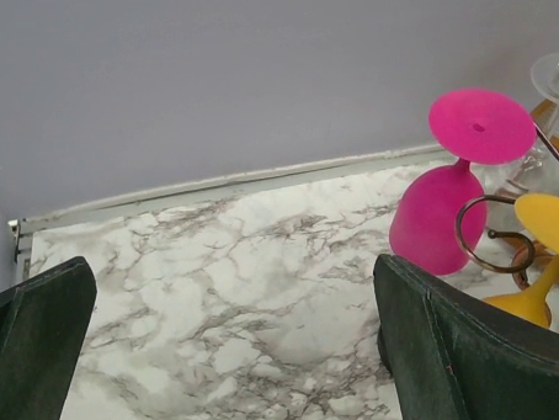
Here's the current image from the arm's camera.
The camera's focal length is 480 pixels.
**Question:** How far from the camera would you say the surface at (78, 302) is, in cm?
**Answer:** 13.3

**Question:** depth from camera for the surface at (298, 127)
Use cm.
**Answer:** 73.2

**Question:** Which of the surface at (254, 10) and the surface at (145, 222) is at the greater distance from the camera?
**Answer:** surface at (145, 222)

